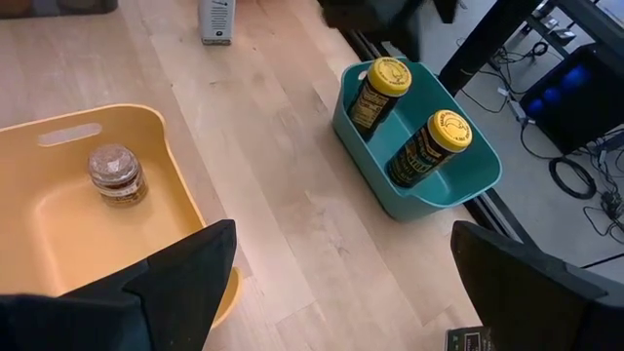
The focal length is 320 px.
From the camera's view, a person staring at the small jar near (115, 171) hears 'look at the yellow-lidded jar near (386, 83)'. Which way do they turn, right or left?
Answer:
right
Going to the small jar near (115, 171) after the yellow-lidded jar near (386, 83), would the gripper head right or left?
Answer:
left
